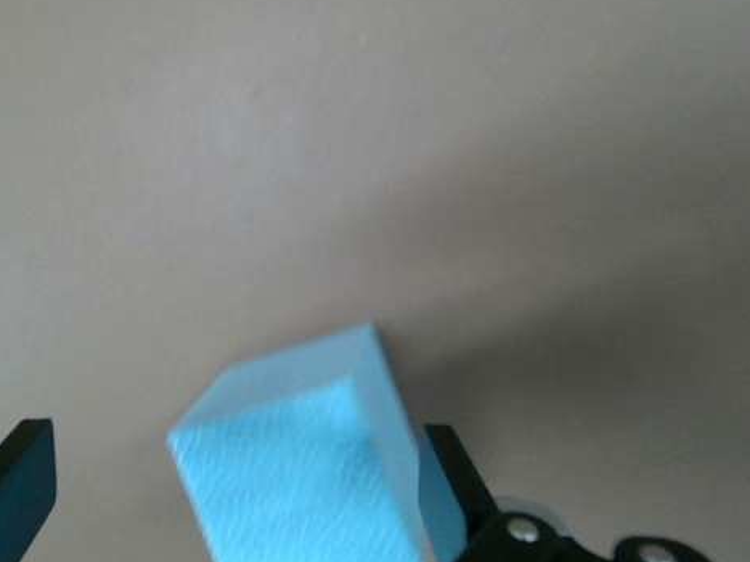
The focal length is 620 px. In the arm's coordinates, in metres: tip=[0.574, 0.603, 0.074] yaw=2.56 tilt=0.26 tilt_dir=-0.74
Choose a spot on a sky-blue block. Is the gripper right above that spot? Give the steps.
Sky-blue block: pixel (296, 452)
Spot straight below the gripper: (250, 424)
Offset right in the picture: about 0.013 m
Offset up in the picture: about -0.007 m
Picture right, in the arm's axes = (cos(yaw), sin(yaw)) = (cos(2.56), sin(2.56)) = (-0.836, 0.549)
Picture up, in the arm's axes = (-sin(yaw), cos(yaw)) = (-0.549, -0.836)
Move = offset right * picture right + offset up * picture up = 0.013 * (-0.836, 0.549) + (-0.007) * (-0.549, -0.836) = (-0.007, 0.013) m
Goal = tip + move = (0.574, 0.603) + (-0.007, 0.013) = (0.567, 0.616) m
Length of the move = sqrt((-0.007)^2 + 0.013^2) = 0.015 m
Lined up (within 0.02 m)? 0.015 < 0.02, so yes
